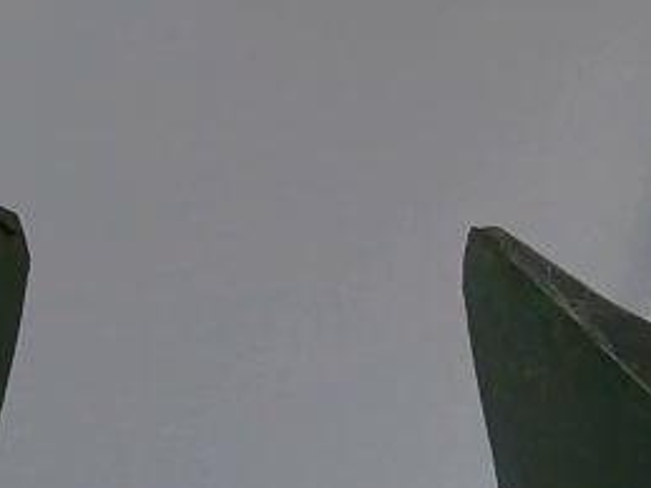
Could you estimate how far point (x=365, y=1) is from the camera? (in inches) Roughly is fine. -> Maybe 23 inches.
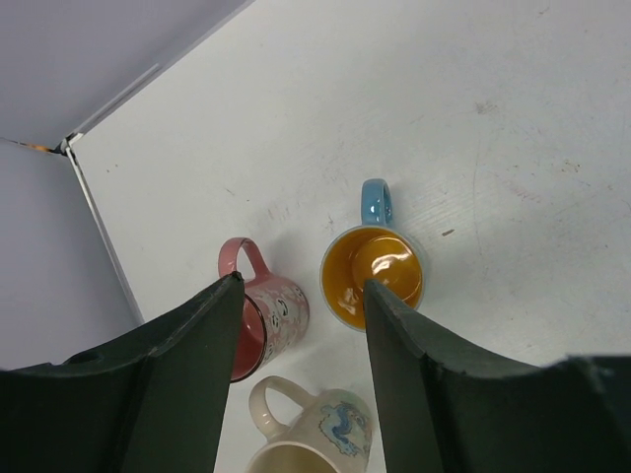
Could you estimate how far point (x=531, y=159) is from the camera? (in inches) Roughly is fine. -> Maybe 15 inches.
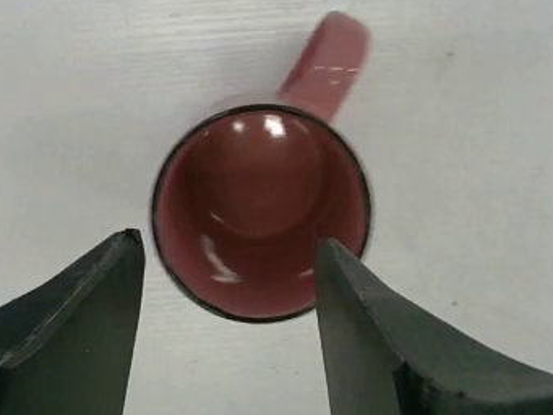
Could you estimate how far point (x=88, y=125) is from the camera? (in inches) Roughly is fine. -> Maybe 14 inches.
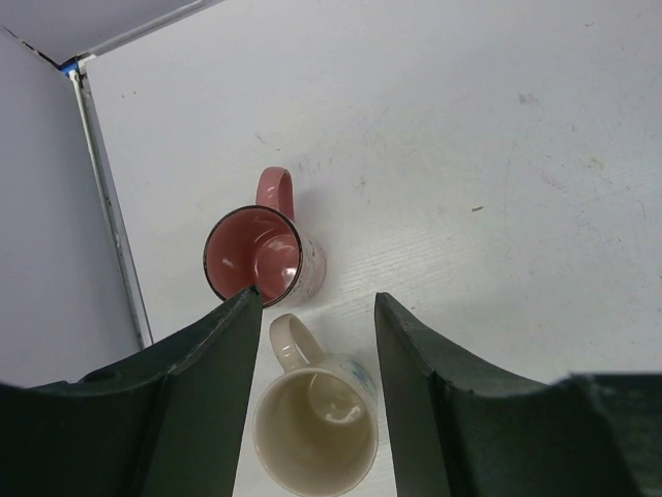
Could you estimate how far point (x=87, y=193) is from the camera? (in inches) Roughly is fine. -> Maybe 20 inches.
